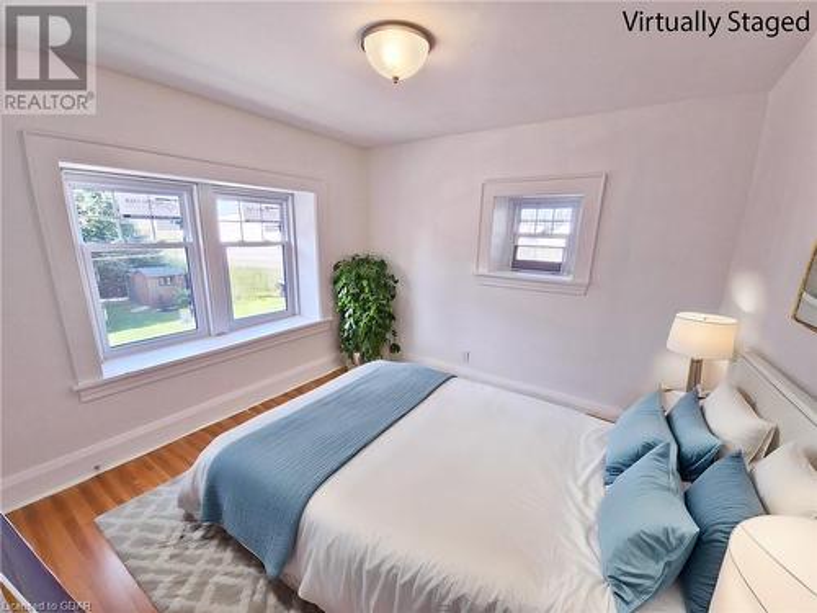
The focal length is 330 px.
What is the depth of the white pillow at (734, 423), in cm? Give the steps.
Edge pixels: (705, 396), (765, 453)
Physical size: about 30.5 cm
Apparent size = sqrt((765 - 705)^2 + (453 - 396)^2) = 83 px
Depth = focal length * physical size / apparent size = 330 * 30.5 / 83 = 121.3 cm
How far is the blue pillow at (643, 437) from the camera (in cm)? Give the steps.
Edge pixels: (660, 391), (605, 484)
Physical size: about 44.2 cm
Apparent size = sqrt((660 - 605)^2 + (484 - 391)^2) = 108 px
Depth = focal length * physical size / apparent size = 330 * 44.2 / 108 = 135.1 cm
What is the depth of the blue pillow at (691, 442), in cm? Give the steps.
Edge pixels: (684, 392), (702, 473)
Physical size: about 30.4 cm
Apparent size = sqrt((702 - 684)^2 + (473 - 392)^2) = 83 px
Depth = focal length * physical size / apparent size = 330 * 30.4 / 83 = 120.9 cm
